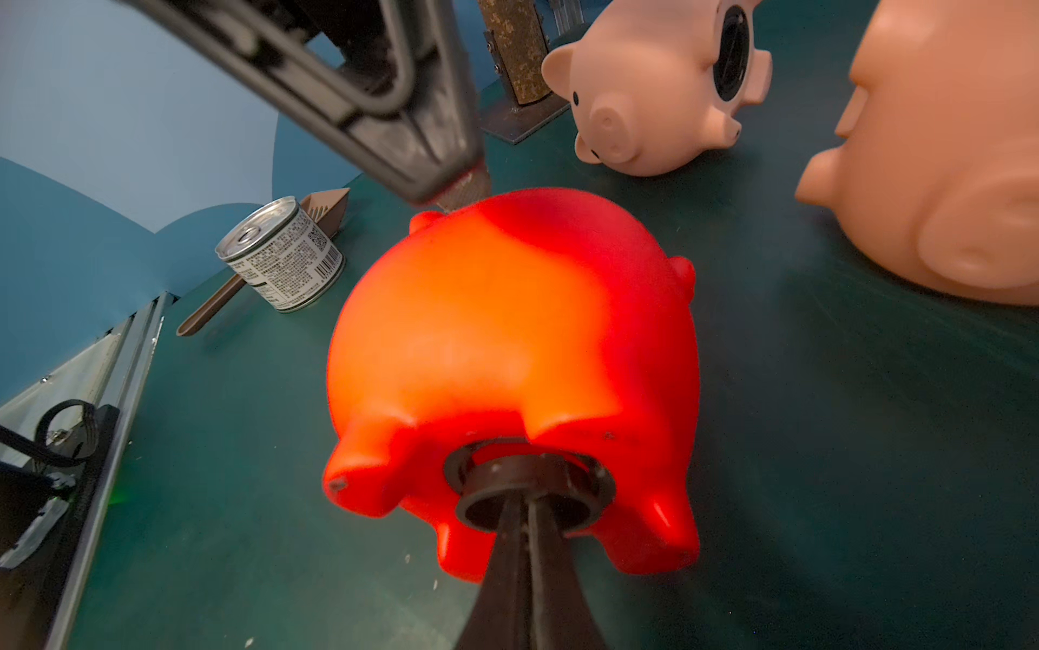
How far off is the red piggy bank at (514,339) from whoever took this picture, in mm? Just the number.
78

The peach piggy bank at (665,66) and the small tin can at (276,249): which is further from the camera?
small tin can

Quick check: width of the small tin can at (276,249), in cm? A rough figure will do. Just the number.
10

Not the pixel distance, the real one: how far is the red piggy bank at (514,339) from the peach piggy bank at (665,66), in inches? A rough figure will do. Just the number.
8

